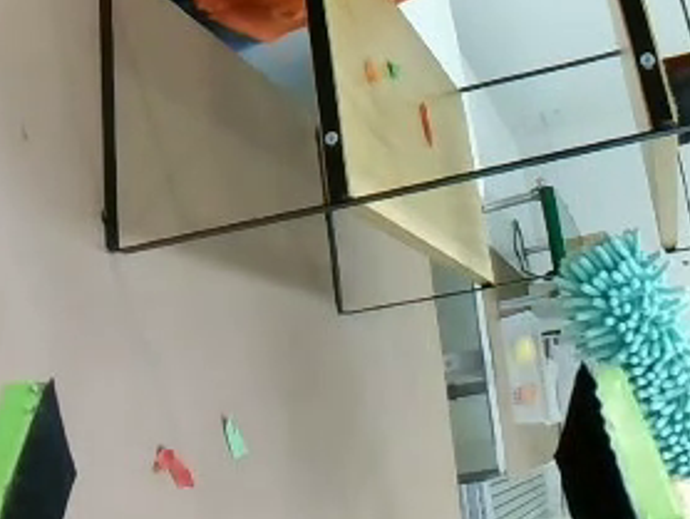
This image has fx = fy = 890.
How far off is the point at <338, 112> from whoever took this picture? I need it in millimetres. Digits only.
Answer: 487
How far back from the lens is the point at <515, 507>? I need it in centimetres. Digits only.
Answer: 241.0
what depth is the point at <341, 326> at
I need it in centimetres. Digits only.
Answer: 90.5
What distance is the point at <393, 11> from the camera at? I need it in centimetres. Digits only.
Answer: 67.4
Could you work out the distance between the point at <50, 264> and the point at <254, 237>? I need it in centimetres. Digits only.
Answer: 28.5
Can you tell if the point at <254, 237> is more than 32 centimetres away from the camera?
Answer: yes
